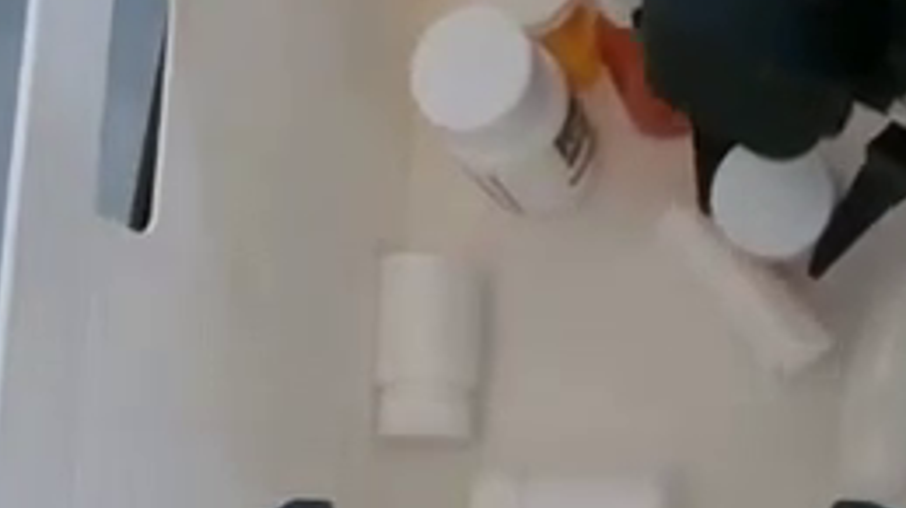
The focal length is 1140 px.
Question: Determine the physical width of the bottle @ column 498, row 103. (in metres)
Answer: 0.045m

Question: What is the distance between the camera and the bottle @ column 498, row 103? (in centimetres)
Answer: 37.8cm

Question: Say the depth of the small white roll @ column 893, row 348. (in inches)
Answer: 15.7in

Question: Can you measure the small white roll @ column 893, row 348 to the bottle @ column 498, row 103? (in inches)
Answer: 6.4in

